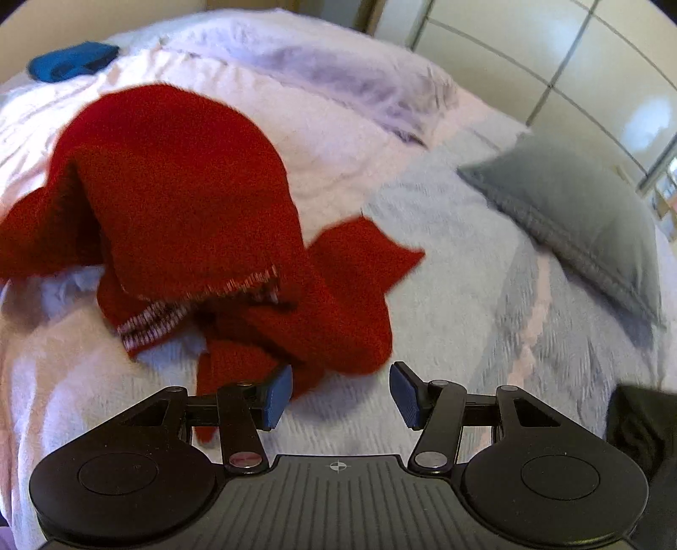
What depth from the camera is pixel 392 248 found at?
336 mm

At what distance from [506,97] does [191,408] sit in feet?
7.118

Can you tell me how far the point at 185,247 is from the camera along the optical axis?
191mm

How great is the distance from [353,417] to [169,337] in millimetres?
154

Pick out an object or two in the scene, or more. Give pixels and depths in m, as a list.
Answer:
- lilac pillow [339,76]: 0.550 m
- grey pillow [572,219]: 0.395 m
- wardrobe [550,63]: 1.128 m
- red-and-white patterned hem [148,323]: 0.212 m

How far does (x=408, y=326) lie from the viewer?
11.09 inches

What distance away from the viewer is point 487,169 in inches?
18.54

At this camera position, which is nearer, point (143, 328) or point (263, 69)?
point (143, 328)

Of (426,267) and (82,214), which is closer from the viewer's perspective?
(82,214)

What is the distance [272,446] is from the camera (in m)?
0.196

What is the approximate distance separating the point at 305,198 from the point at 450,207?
0.217m

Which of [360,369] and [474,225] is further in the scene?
[474,225]

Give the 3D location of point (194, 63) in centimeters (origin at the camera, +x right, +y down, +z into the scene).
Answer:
(-35.2, -56.9, 57.8)

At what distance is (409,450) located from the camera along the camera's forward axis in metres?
0.214

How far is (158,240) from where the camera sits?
0.184 meters

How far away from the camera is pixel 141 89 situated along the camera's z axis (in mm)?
276

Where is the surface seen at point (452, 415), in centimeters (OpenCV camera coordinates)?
(3.1, 3.3, 7.3)

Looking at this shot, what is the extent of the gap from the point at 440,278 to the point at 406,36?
2.145 metres
